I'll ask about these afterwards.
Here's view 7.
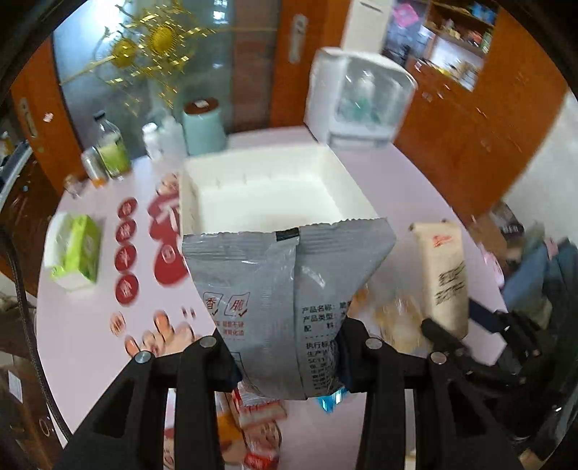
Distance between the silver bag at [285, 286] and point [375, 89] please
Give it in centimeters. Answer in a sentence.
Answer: From the silver bag at [285, 286] to point [375, 89] it is 63.4 centimetres.
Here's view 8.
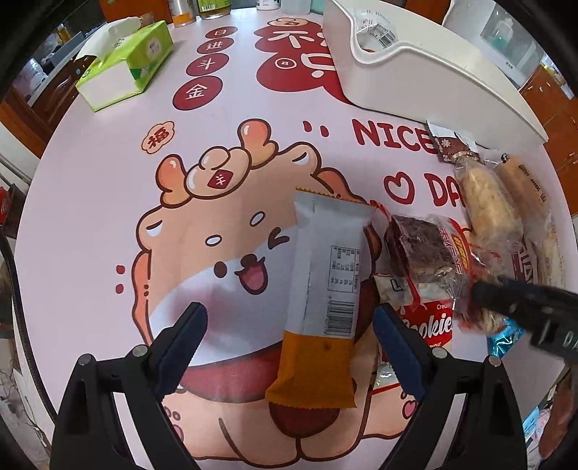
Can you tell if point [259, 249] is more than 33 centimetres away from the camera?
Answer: no
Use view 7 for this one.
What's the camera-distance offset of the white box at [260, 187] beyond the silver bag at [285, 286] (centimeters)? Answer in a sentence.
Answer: The extra depth of the white box at [260, 187] over the silver bag at [285, 286] is 40.8 centimetres.
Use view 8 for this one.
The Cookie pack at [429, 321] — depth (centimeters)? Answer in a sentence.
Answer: Relative to the camera, the Cookie pack at [429, 321] sits at a depth of 11.4 centimetres.
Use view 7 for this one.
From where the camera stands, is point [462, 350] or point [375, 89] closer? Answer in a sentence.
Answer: In the depth comparison of point [462, 350] and point [375, 89], the closer one is point [462, 350].
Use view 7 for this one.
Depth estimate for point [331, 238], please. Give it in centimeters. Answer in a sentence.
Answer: Along the camera's viewing axis, point [331, 238] is 7.4 centimetres out.
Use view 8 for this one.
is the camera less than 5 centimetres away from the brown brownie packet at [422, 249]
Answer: no
